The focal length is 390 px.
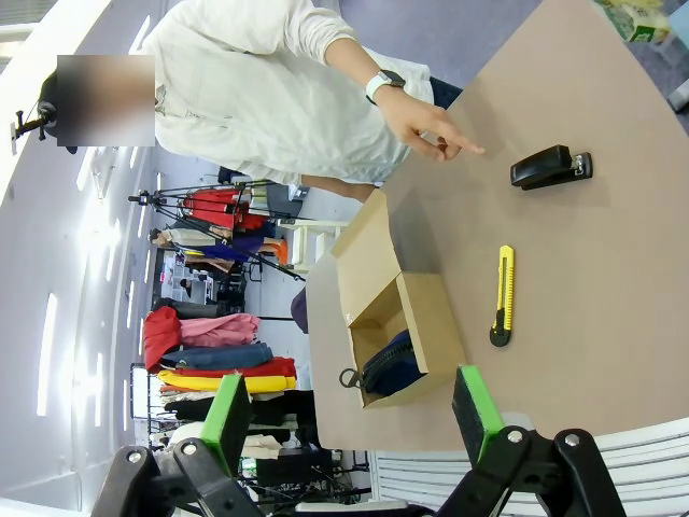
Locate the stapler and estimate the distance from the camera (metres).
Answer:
(551, 166), 0.406 metres

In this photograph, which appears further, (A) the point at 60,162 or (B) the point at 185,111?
(A) the point at 60,162

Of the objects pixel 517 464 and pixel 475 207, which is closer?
pixel 517 464

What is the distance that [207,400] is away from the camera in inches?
77.69

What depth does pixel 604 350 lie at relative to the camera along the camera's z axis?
14.98 inches

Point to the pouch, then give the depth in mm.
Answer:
[390, 367], 670 mm

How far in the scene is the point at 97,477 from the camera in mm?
3814

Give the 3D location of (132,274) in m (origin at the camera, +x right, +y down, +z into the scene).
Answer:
(-3.698, 0.137, 6.156)

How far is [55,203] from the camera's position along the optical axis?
2987 mm

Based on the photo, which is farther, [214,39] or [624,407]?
[214,39]

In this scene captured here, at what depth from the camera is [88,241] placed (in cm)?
411.7

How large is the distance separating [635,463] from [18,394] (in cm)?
345.1

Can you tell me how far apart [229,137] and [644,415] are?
2.781 ft

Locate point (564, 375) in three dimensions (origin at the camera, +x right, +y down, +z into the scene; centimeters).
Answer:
(28.0, 13.9, 43.0)

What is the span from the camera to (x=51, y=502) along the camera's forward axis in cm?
222.2

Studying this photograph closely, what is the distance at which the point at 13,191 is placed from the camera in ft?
6.96

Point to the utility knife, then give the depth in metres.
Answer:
[503, 294], 0.536 metres

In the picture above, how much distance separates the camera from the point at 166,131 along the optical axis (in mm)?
734

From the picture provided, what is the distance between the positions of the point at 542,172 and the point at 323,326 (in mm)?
876

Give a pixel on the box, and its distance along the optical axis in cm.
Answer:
(436, 324), 62.6 cm

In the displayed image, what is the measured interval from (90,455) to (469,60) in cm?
554.7
